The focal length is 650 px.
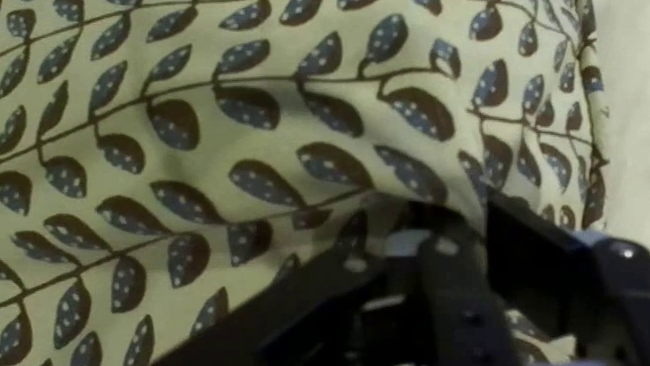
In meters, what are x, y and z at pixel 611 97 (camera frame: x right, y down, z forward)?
(0.157, -0.047, 0.348)

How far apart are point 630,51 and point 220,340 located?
323 millimetres

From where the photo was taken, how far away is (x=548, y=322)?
0.417 ft

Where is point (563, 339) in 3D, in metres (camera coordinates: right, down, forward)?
(0.039, 0.026, 0.107)

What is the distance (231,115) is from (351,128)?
3.0cm

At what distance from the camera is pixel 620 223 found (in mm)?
331

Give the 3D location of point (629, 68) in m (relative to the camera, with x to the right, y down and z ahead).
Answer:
(0.166, -0.063, 0.346)

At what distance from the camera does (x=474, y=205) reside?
0.473 ft

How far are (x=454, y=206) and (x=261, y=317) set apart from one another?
0.185ft

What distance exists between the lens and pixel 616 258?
0.117m

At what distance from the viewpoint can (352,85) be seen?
0.151m

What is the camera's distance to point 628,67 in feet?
1.137

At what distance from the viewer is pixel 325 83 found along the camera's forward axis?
0.152 metres

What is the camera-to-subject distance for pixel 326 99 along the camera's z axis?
15.1 centimetres

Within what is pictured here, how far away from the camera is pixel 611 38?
356 mm
